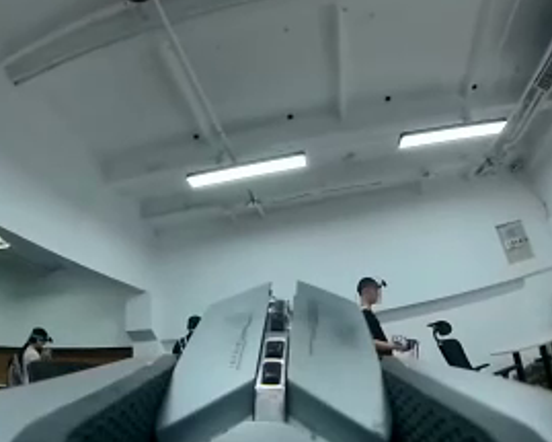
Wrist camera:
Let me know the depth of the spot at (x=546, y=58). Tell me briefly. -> Roughly 218 centimetres.
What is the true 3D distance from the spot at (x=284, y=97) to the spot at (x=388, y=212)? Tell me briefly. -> Around 227 centimetres.
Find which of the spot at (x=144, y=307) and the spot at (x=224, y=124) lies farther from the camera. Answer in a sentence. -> It's the spot at (x=144, y=307).
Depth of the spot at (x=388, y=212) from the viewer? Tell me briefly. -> Depth: 427 centimetres.
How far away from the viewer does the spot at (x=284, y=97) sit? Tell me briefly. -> Estimated at 308 centimetres.
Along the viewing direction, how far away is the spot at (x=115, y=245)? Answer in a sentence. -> The camera is 361 centimetres from the spot at (x=115, y=245).
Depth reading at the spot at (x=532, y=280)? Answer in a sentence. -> I'd say 360 centimetres.
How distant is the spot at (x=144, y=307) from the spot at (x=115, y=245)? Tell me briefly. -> About 103 centimetres.
